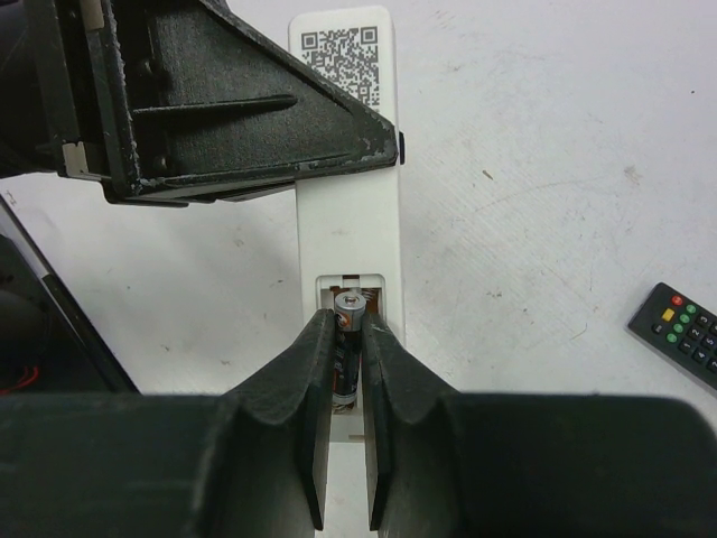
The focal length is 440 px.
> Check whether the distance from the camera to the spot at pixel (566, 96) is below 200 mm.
Nope
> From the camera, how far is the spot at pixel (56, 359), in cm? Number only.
36.0
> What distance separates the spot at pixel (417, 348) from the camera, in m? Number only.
0.354
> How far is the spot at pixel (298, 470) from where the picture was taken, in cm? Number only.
6.1
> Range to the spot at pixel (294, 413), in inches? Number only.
2.5
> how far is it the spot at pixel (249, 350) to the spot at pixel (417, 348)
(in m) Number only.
0.137
